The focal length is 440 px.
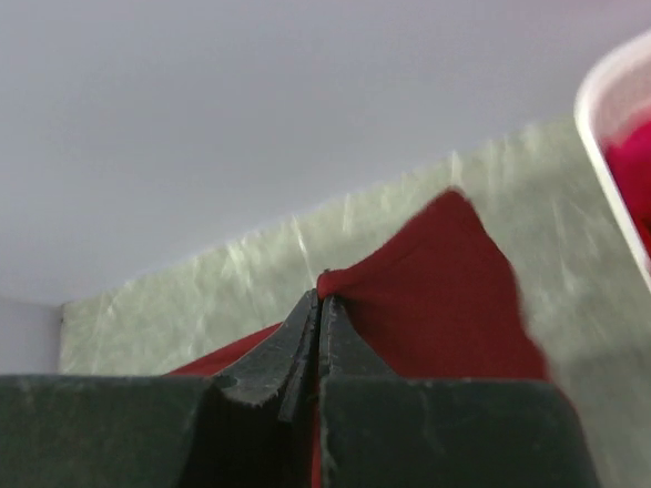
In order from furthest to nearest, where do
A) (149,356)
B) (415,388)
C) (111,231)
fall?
(149,356)
(111,231)
(415,388)

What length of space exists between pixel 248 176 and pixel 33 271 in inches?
17.12

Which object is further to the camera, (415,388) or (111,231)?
(111,231)

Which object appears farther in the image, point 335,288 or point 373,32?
point 373,32

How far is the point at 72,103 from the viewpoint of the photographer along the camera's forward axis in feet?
1.280

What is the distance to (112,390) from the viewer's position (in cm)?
3.4

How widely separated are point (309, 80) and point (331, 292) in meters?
0.305

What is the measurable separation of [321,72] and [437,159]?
22.5cm

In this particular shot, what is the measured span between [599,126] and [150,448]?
49.5cm

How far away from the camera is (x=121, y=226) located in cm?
61.3

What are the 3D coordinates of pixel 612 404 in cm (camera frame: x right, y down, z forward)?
(27.3, 15.2, 40.1)

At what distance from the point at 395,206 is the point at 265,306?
0.233m

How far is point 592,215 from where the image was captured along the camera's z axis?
455mm

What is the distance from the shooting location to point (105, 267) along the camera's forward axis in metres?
0.734

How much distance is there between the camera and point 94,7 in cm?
31.0

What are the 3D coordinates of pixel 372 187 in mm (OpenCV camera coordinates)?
(64, -77, 598)

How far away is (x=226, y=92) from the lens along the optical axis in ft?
1.326

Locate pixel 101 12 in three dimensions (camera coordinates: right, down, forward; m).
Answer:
(-0.160, -0.165, 0.314)

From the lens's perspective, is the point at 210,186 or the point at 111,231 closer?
the point at 210,186

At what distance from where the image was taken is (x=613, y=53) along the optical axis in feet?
1.343

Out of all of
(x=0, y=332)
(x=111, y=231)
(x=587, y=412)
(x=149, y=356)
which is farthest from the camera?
(x=0, y=332)

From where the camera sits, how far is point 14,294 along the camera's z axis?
79.7 cm

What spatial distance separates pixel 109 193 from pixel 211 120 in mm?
185
